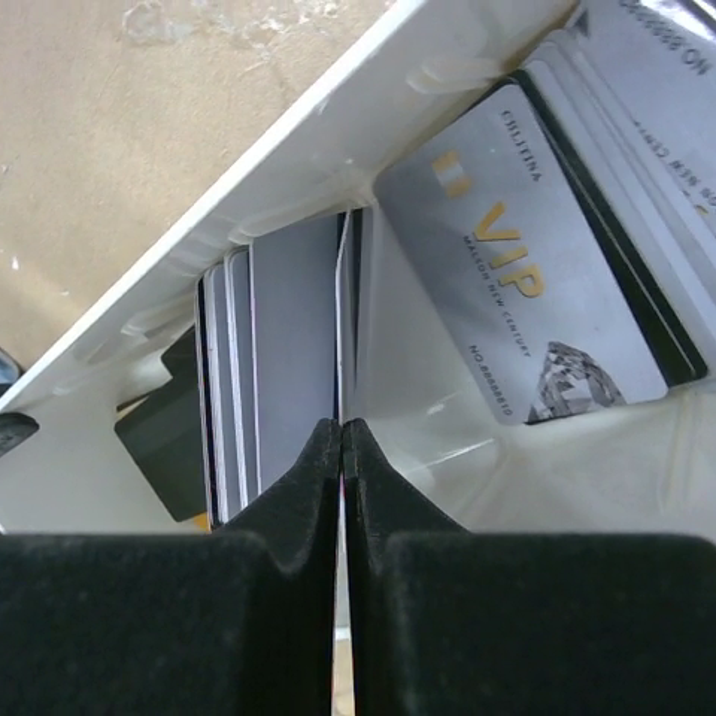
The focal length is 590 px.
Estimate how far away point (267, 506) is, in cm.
8.9
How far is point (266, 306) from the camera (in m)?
0.16
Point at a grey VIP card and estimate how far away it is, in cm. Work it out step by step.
Location: (481, 208)
Opposite edges: (443, 130), (584, 412)
Apparent size = sqrt((584 - 443)**2 + (412 - 130)**2) = 315 px
True size ~ 8.7 cm
Depth = focal length * true size / apparent size = 590 * 8.7 / 315 = 16.3 cm
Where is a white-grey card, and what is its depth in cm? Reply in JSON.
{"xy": [293, 260], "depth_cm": 16.0}
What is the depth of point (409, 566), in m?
0.03
